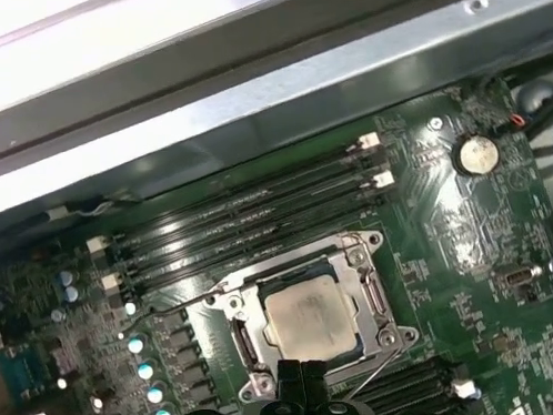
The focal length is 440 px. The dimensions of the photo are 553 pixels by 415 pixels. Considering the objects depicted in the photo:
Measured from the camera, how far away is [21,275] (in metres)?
0.24

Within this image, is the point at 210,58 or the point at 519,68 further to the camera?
the point at 519,68

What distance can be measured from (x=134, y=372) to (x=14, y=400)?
6.1 centimetres

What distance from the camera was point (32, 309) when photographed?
24.0cm

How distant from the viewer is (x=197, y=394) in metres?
0.23

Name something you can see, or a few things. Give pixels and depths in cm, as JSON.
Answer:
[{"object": "cpu cover", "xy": [369, 296], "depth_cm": 23.2}]

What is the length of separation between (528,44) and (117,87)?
7.67 inches

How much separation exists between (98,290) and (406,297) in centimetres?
16.8

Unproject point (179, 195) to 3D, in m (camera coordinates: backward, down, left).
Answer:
(-0.237, -0.006, 0.052)

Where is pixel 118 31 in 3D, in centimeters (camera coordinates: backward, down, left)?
(-26.1, -10.5, 9.4)

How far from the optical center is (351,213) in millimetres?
235

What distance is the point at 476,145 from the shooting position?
0.23 metres

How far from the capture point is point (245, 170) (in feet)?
0.77

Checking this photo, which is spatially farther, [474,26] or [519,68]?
[519,68]

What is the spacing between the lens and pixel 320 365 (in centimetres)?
14.6

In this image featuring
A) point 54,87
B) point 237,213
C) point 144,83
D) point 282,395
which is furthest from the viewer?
point 54,87

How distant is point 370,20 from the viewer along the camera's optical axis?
0.288 ft

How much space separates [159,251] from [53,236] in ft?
0.19
